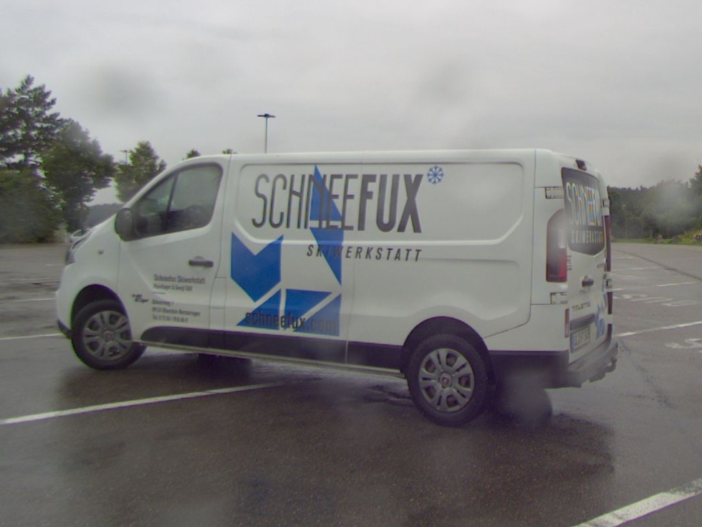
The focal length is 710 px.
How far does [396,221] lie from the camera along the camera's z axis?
524cm

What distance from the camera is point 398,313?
5.22m

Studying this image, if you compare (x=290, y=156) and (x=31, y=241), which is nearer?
(x=290, y=156)

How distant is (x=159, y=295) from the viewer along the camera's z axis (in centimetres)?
661

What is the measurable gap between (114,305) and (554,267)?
162 inches

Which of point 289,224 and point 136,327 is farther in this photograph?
point 136,327

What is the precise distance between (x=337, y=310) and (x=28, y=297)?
25.8 ft

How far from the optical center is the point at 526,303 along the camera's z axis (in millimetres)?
4692

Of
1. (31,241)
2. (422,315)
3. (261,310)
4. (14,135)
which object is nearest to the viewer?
(422,315)

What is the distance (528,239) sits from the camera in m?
4.67

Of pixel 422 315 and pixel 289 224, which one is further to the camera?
pixel 289 224

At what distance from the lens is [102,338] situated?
6.85 meters

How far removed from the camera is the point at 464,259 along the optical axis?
492cm

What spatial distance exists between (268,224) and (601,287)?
8.82 feet

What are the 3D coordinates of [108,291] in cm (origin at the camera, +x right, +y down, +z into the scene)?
(-225, 24, 716)

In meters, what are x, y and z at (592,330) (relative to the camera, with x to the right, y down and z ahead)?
(1.69, 0.46, 4.80)

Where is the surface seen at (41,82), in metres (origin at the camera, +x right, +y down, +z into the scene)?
(-23.30, -13.43, 57.57)

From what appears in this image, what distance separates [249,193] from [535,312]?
8.63 ft

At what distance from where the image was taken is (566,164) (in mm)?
4554

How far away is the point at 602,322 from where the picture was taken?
14.8 ft

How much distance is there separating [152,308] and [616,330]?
159 inches

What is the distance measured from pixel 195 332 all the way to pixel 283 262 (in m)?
1.03

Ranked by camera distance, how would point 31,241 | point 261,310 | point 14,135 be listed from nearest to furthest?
point 261,310 → point 31,241 → point 14,135
